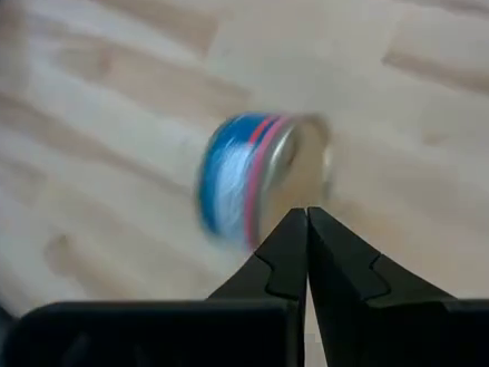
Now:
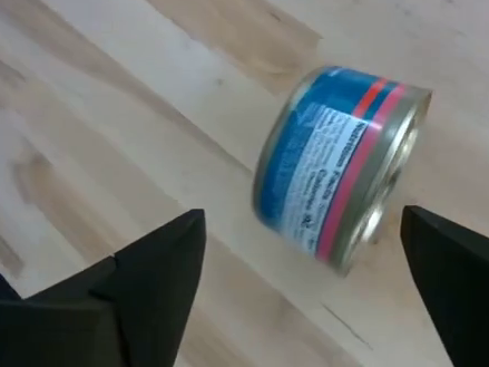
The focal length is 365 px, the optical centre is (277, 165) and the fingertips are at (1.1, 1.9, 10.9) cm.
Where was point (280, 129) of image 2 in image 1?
[202, 170]
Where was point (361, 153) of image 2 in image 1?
[252, 173]
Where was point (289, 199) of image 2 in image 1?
[217, 218]
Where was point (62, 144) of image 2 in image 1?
[79, 222]
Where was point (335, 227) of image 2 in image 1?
[249, 230]
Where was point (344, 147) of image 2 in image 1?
[241, 172]
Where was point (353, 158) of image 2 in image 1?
[248, 179]
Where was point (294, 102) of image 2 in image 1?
[209, 149]
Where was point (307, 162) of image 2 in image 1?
[221, 188]
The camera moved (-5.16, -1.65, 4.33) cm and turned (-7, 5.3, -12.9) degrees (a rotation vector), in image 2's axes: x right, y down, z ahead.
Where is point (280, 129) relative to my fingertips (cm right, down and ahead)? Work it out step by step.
In image 1: (202, 170)
Lens distortion: small
Corrected for the turn = (202, 170) rotated by (7, -5.3, 12.9) degrees = (171, 104)
Disparity in x = 171 − 280 = -109 px
Pixels from centre = 171 − 277 = -106 px
Depth = (focal length × move right − pixels from centre × move ahead) / disparity = (365 × (-5.16) − (-106) × 4.33) / (-109) = (-1883.4 − (-458.98)) / (-109) = -1424.42 / (-109) = 13.1 cm
Right of the camera = (x − centre x) × depth / focal length = (280 − 277) × 13.1 / 365 = 0.1 cm
Down from the camera = (y − centre y) × depth / focal length = (129 − 165) × 13.1 / 365 = -1.3 cm
From the fingertips = (right, down, depth) − fingertips = (0.1, -1.3, 13.1) − (1.1, 1.9, 10.9) = (-1.0, -3.2, 2.2) cm
Is that point where the fingertips would close? no
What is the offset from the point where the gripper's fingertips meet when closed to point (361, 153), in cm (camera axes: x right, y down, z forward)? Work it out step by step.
In image 1: (252, 173)
Lens distortion: small
Corrected for the turn = (252, 173) rotated by (7, -5.3, 12.9) degrees = (222, 119)
Disparity in x = 222 − 361 = -139 px
Pixels from centre = 222 − 277 = -55 px
Depth = (focal length × move right − pixels from centre × move ahead) / disparity = (365 × (-5.16) − (-55) × 4.33) / (-139) = (-1883.4 − (-238.15)) / (-139) = -1645.25 / (-139) = 11.8 cm
Right of the camera = (x − centre x) × depth / focal length = (361 − 277) × 11.8 / 365 = 2.7 cm
Down from the camera = (y − centre y) × depth / focal length = (153 − 165) × 11.8 / 365 = -0.4 cm
From the fingertips = (right, down, depth) − fingertips = (2.7, -0.4, 11.8) − (1.1, 1.9, 10.9) = (1.6, -2.3, 0.9) cm
Is that point where the fingertips would close? no
